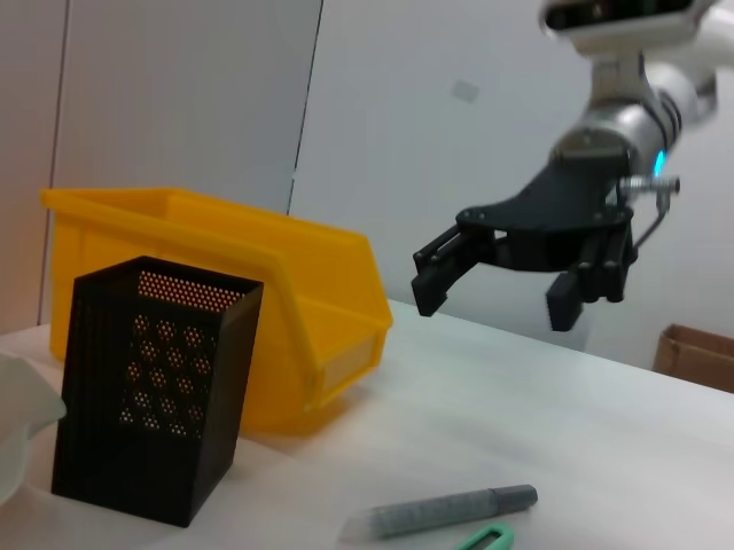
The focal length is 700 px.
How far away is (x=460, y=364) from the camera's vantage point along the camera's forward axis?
2.214 ft

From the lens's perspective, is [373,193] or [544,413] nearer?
[544,413]

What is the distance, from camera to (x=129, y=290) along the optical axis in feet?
1.257

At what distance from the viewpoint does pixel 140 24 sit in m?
0.595

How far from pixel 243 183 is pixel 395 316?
23.7 centimetres

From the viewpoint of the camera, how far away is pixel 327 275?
21.62 inches

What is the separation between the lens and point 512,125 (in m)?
0.839

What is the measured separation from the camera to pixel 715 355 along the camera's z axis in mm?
2638

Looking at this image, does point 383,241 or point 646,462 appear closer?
point 646,462

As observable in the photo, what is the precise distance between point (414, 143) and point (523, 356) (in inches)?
12.11

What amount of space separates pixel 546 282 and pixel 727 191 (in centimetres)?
231.8

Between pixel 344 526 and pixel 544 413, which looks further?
pixel 544 413

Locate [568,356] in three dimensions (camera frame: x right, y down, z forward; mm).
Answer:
(228, 86, 768)

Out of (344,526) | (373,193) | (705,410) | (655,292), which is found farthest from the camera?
(655,292)

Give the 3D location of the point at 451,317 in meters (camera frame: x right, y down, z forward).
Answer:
(0.111, 0.048, 0.842)

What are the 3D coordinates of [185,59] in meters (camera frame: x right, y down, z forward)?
(-0.164, -0.207, 0.663)

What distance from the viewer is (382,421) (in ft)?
1.675

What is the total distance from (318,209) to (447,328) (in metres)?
0.259

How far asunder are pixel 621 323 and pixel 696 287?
327 millimetres

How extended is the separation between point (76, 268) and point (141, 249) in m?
0.057

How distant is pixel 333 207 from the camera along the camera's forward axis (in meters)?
0.927

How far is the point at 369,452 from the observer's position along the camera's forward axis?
459 mm

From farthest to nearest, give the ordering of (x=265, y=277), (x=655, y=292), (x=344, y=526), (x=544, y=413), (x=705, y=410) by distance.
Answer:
(x=655, y=292), (x=705, y=410), (x=544, y=413), (x=265, y=277), (x=344, y=526)
